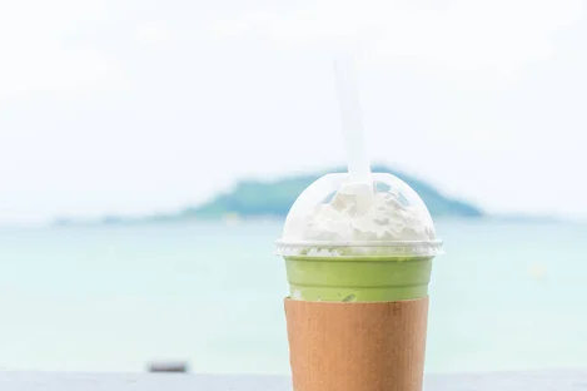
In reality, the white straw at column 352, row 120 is 13 millimeters wide.
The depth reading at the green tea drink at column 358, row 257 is 835 millimeters.
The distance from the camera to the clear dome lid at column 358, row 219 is 843 millimeters.
